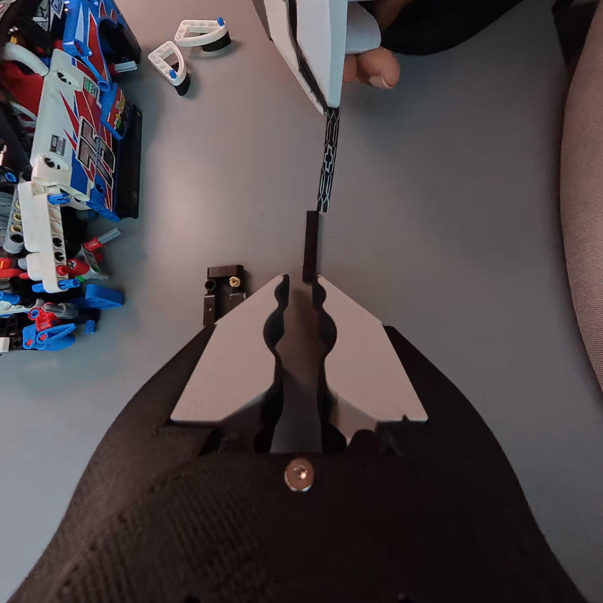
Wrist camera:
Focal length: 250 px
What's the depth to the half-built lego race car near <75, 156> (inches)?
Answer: It's about 6.0 inches away.
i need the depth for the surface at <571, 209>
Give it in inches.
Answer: The depth is 5.6 inches.
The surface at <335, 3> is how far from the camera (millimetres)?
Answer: Roughly 96 millimetres from the viewpoint.
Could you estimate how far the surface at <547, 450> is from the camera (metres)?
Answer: About 0.125 metres.
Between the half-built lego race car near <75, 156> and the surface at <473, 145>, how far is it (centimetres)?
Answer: Somewhere around 25.2 centimetres.
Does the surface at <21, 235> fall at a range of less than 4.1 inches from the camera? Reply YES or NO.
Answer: NO
